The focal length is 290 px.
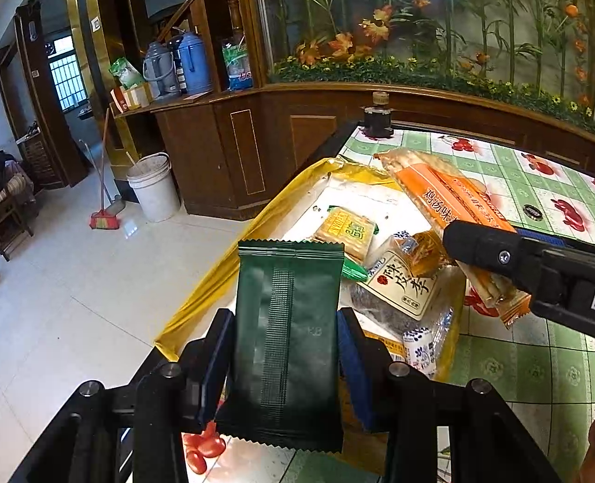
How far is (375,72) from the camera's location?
1.074 meters

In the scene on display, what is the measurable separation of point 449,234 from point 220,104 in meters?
1.365

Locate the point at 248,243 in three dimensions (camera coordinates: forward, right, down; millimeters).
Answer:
(139, -24, 1)

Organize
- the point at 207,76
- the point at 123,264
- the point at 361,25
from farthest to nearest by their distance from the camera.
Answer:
the point at 123,264
the point at 207,76
the point at 361,25

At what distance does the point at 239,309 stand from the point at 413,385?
0.077m

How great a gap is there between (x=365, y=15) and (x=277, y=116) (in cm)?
66.6

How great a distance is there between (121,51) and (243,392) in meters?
2.117

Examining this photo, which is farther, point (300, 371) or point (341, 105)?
point (341, 105)

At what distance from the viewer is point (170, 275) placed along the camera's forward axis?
1.363 m

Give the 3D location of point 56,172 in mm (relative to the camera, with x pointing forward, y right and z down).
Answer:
(2504, -2939, -862)

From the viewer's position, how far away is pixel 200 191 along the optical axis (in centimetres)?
160.4

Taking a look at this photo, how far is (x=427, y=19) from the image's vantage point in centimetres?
84.0

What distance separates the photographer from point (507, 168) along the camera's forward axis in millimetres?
426

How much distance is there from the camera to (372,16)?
0.899m

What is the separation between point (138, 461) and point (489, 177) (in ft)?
1.764

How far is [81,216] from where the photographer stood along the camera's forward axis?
1.992 metres

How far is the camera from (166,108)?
128.6 cm

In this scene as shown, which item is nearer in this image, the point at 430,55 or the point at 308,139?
the point at 430,55

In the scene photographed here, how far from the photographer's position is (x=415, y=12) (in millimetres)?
829

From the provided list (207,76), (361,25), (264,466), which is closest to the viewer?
(264,466)

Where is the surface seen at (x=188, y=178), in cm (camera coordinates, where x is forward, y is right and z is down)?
(156.6, -63.8, -37.4)

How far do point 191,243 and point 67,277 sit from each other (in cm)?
93.4
